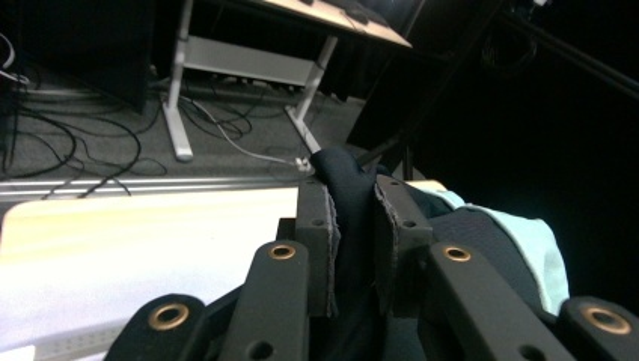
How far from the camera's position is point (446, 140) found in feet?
5.363

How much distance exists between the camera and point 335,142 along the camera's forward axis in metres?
2.074

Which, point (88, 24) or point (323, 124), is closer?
point (88, 24)

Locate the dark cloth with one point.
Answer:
(350, 203)

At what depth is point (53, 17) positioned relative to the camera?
1207 mm

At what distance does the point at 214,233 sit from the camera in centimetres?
44.5

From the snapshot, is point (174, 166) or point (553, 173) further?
point (174, 166)

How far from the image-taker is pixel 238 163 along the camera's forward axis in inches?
62.43

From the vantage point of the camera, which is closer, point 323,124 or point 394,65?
point 394,65

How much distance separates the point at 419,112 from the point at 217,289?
1.490 m

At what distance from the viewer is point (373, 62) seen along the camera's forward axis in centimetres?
250.6

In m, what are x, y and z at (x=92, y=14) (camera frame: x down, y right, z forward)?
(-0.607, -0.825, 1.178)

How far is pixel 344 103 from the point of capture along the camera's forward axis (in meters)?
2.561

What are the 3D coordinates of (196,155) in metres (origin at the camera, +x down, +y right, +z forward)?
(-0.117, -0.570, 1.513)

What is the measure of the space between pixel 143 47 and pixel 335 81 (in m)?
1.503

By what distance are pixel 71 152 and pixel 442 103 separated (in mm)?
1670

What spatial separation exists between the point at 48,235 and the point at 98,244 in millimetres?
49

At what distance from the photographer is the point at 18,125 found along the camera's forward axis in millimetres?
1244
